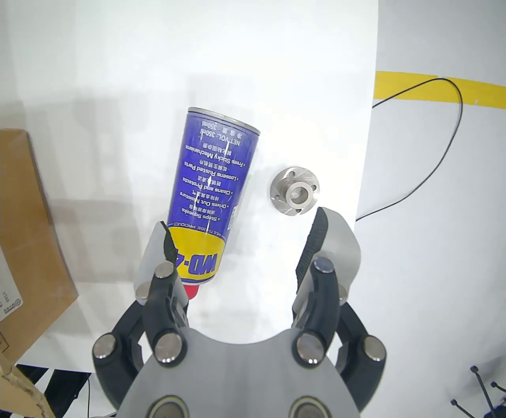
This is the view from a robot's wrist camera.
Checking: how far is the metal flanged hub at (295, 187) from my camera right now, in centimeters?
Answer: 20.7
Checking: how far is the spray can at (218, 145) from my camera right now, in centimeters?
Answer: 15.1
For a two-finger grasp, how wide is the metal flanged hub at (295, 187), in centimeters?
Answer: 5.6
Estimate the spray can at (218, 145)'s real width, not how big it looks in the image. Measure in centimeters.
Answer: 5.9
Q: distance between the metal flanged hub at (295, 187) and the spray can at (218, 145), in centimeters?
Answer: 9.7
